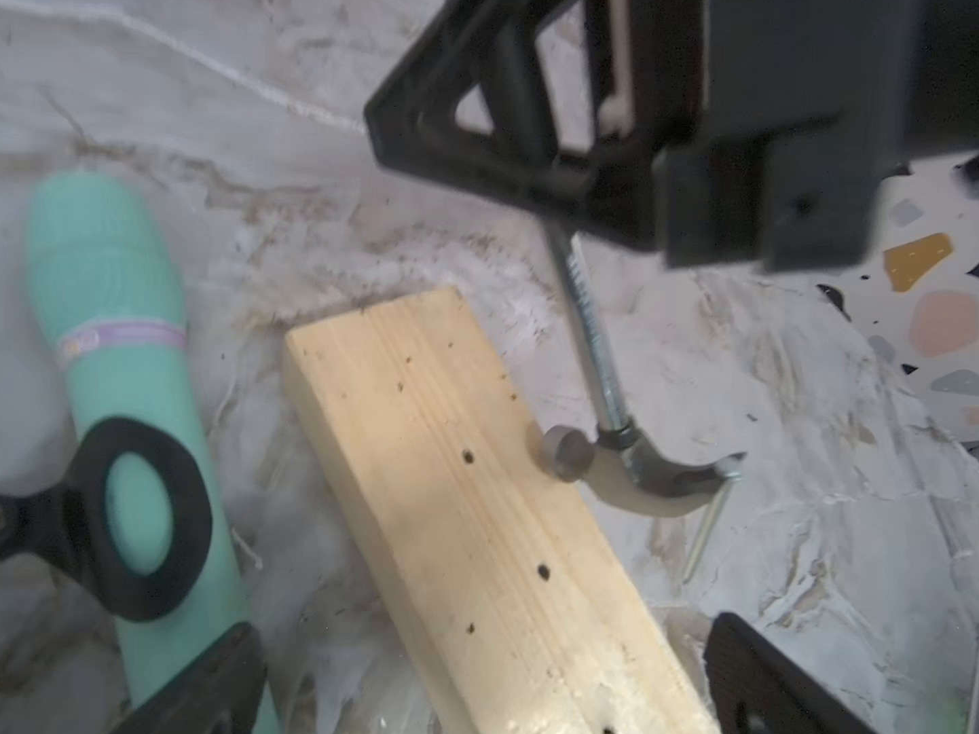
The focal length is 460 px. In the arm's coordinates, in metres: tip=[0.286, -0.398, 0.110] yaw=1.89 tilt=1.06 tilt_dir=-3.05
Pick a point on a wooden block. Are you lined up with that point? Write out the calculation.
Wooden block: at (534, 639)
Going straight down, the gripper lands at: (390, 659)
Gap right in the image ≈ 0.040 m
Gap up in the image ≈ 0.005 m
Image right, in the arm's axes = (cos(yaw), sin(yaw)) = (cos(1.89), sin(1.89)) = (-0.314, 0.949)
Image up, in the arm's axes = (-sin(yaw), cos(yaw)) = (-0.949, -0.314)
Move = gap right × image right + gap up × image up = 0.040 × (-0.314, 0.949) + 0.005 × (-0.949, -0.314) = (-0.017, 0.036) m
Target = tip + move = (0.286, -0.398) + (-0.017, 0.036) = (0.269, -0.362) m
Length of the move = √((-0.017)² + 0.036²) = 0.040 m
Lined up (within 0.02 m)? 0.040 ≥ 0.02, so no
